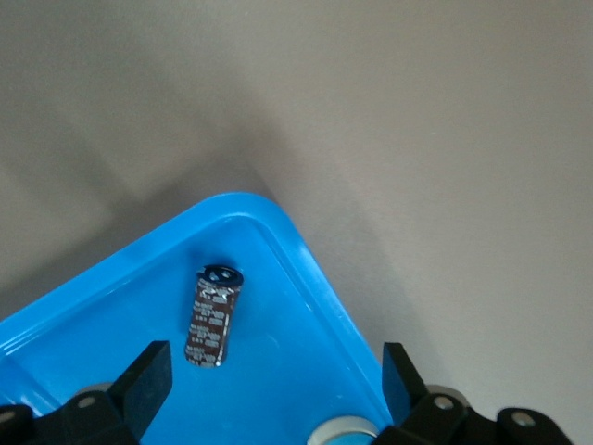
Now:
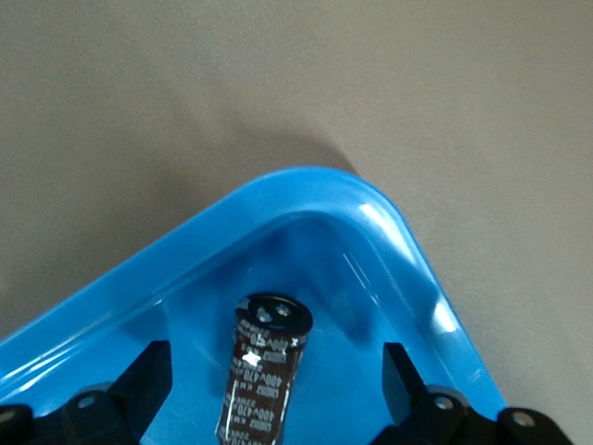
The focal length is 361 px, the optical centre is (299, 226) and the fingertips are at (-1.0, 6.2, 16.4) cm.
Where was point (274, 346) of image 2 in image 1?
[219, 293]
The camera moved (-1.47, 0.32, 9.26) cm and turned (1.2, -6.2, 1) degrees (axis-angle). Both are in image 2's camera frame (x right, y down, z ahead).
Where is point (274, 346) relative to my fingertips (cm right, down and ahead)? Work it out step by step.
In image 1: (219, 293)
Lens distortion: small
With the camera's turn undone = (219, 293) rotated by (-1.2, 6.2, -1) degrees = (260, 301)
Shift in y = 301 - 346 = -45 px
Pixels from centre = 301 - 226 = 75 px
Depth = (focal length × move down - pixels from centre × move ahead) / shift = (361 × 0.32 - 75 × 9.26) / (-45) = (115.52 - 694.5) / (-45) = -578.98 / (-45) = 12.9 cm
Right of the camera = (x - centre x) × depth / focal length = (274 - 299) × 12.9 / 361 = -0.9 cm
Down from the camera = (y - centre y) × depth / focal length = (346 - 226) × 12.9 / 361 = 4.3 cm
Offset = (right, down, depth) - fingertips = (-0.9, 4.3, 12.9) - (-1.0, 6.2, 16.4) = (0.1, -1.9, -3.5) cm
If I closed now, would that point be between the fingertips? no
